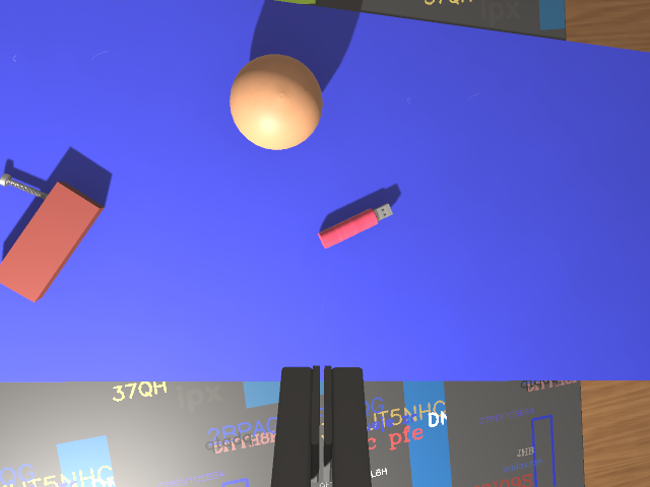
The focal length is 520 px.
Operator: Would a move to the left bring the gripper in line with the plug at (353, 225)?
Robot: nope
Operator: Project the fingertip-to-bolt at (8, 181) vector onto the approach axis: how long is it?
Robot: 20.2 cm forward.
Operator: How far apart sideways are the gripper tips and point (109, 98), and in what direction?
Robot: About 13.6 cm left.
Operator: distance camera the block at (49, 241)
Robot: I'd say 32.0 cm.
Operator: Which is the closer one to the gripper tips, the ball at (275, 101) or point (74, 208)?
Robot: The ball at (275, 101) — that one's closer.
Operator: sideways move needed to align with the block at (49, 241)?
Robot: About 16.8 cm left.
